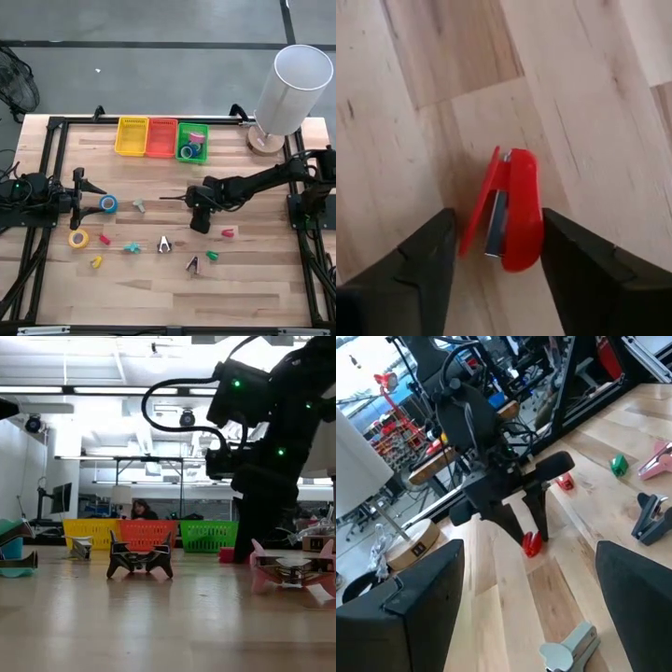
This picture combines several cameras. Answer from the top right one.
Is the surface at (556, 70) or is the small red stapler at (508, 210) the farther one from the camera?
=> the surface at (556, 70)
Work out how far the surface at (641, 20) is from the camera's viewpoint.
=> 12.1cm
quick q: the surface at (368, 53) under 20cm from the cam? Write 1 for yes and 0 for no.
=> 1
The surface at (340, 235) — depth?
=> 10.3cm
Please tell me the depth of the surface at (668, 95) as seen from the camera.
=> 12.1cm
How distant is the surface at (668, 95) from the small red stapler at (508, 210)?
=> 7.9cm
